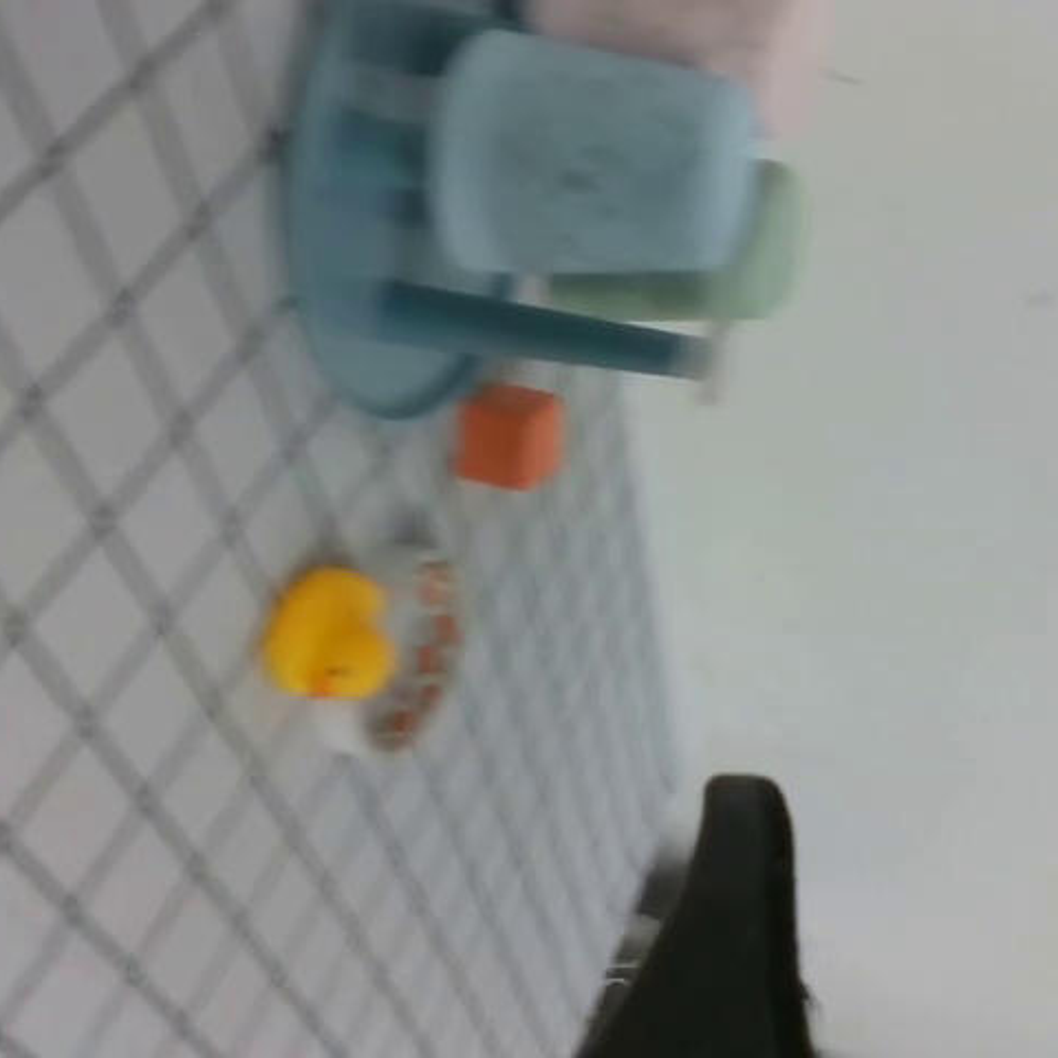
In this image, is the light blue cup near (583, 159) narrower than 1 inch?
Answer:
No.
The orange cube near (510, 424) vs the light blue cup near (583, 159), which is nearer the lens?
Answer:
The light blue cup.
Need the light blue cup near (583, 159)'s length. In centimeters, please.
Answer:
10 centimeters.
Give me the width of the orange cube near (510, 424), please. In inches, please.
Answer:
2 inches.
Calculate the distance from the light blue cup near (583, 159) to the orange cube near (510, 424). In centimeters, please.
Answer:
19 centimeters.
